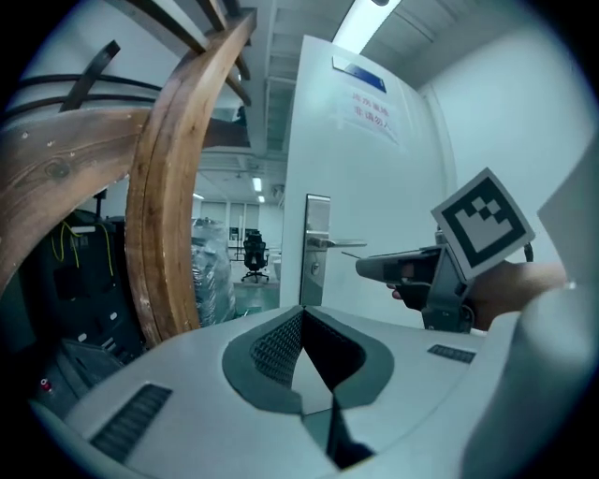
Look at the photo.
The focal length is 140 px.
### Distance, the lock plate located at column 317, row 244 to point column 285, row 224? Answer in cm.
9.9 cm.

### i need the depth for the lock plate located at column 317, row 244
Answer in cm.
37.4 cm.

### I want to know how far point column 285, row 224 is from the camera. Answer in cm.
35.5 cm.

